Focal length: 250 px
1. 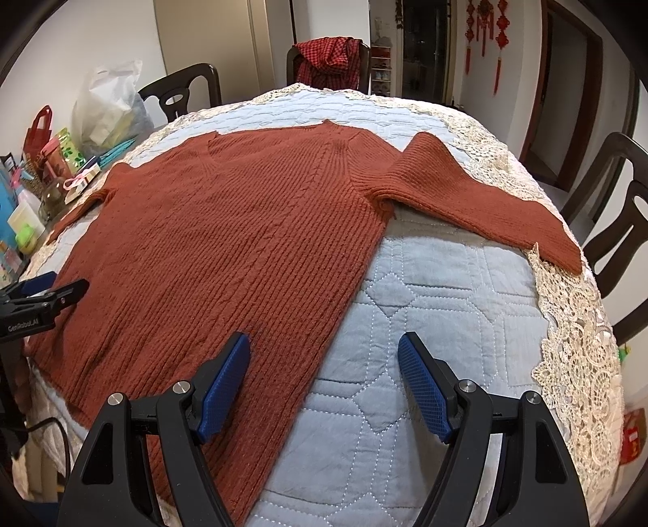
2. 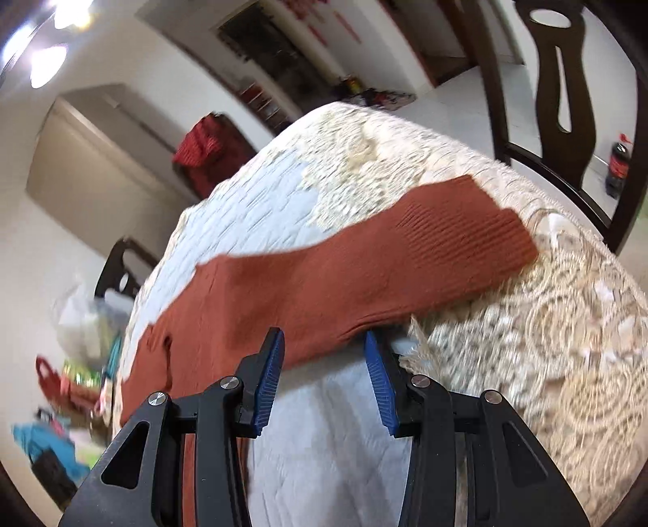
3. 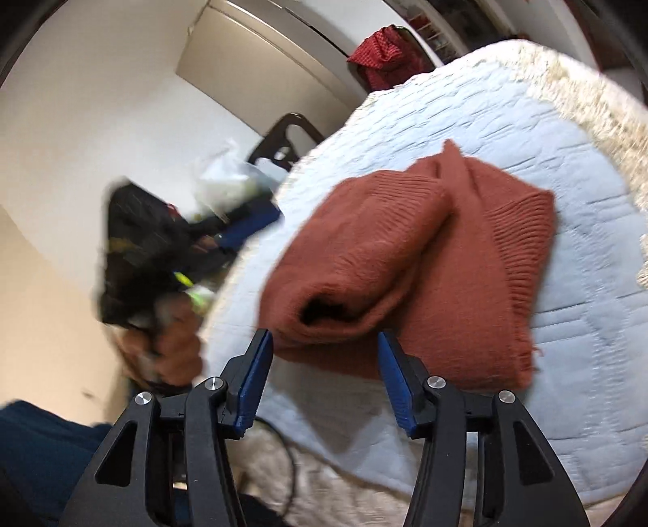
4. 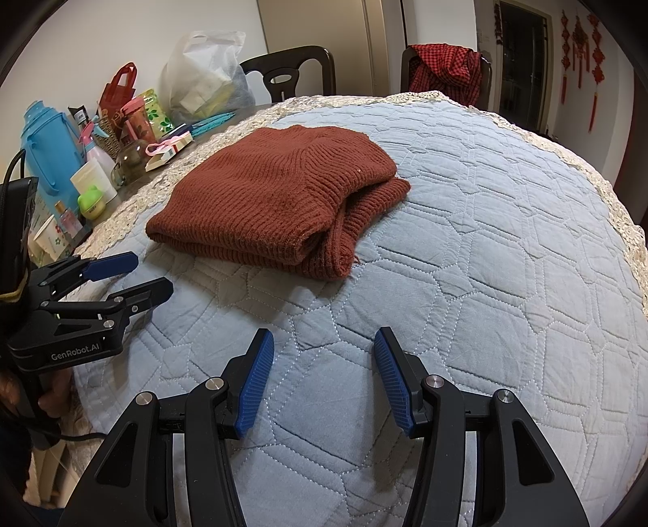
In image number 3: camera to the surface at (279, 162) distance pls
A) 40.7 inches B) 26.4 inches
A) 40.7 inches
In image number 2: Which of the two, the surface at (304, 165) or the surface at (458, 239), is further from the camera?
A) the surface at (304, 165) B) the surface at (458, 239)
A) the surface at (304, 165)
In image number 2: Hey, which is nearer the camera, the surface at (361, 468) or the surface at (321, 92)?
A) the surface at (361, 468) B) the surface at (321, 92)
A) the surface at (361, 468)
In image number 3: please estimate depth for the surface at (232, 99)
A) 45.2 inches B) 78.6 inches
A) 45.2 inches
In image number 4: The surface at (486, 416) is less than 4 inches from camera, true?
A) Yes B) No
A) Yes
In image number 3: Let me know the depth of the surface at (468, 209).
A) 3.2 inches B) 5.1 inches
B) 5.1 inches
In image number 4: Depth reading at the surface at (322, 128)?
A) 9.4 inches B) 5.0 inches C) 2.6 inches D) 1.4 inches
A) 9.4 inches
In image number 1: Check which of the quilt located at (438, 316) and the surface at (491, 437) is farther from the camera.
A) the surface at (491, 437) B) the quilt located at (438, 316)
B) the quilt located at (438, 316)
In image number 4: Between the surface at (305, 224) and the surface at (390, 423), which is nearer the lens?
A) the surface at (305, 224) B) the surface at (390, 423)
B) the surface at (390, 423)
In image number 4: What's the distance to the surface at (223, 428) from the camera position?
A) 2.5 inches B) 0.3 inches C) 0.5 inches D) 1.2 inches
A) 2.5 inches
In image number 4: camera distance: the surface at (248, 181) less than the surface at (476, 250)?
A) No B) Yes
A) No
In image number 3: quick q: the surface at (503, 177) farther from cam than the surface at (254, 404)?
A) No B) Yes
B) Yes
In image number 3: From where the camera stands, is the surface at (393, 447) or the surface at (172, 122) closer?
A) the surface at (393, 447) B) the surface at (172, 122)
A) the surface at (393, 447)
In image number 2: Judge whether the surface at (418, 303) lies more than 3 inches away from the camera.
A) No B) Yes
B) Yes
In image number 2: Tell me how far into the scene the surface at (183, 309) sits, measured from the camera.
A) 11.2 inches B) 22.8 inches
A) 11.2 inches
